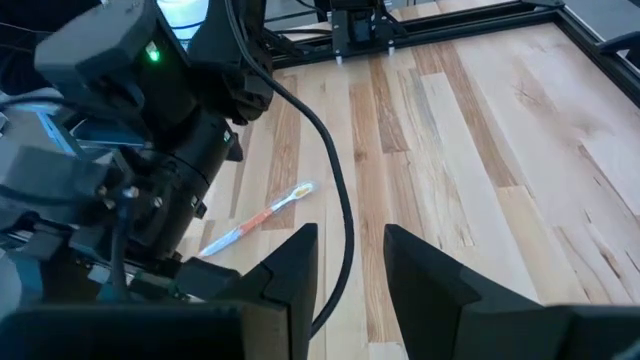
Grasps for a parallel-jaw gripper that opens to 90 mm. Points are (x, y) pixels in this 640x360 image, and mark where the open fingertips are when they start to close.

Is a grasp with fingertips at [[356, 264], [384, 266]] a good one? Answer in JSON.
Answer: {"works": false, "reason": "finger_hits_object"}

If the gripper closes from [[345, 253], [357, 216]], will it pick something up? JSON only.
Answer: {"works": false, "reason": "finger_hits_object"}

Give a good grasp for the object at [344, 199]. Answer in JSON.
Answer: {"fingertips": [[338, 252], [365, 253]]}

